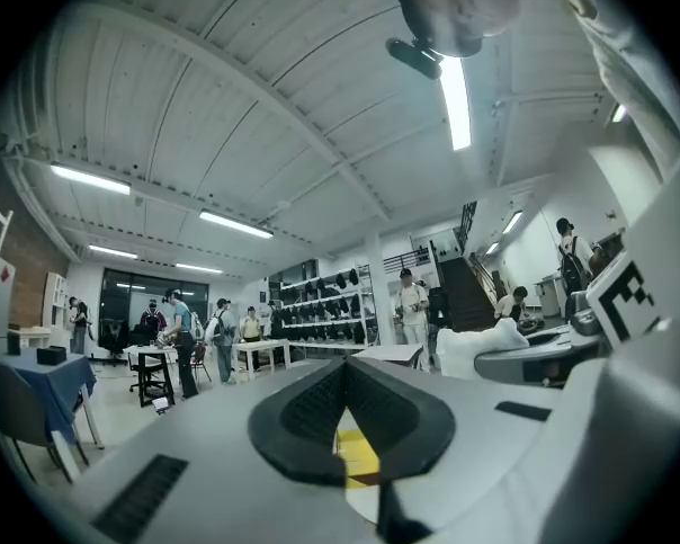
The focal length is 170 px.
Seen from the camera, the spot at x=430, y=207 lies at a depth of 2.59 meters.
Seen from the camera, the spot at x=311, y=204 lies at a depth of 2.62 meters.
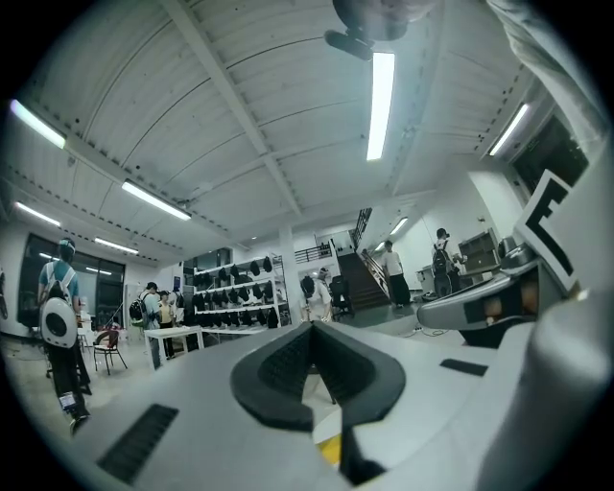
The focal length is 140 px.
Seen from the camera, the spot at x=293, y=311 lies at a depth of 2.56 meters.
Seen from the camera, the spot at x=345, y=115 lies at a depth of 1.32 meters.
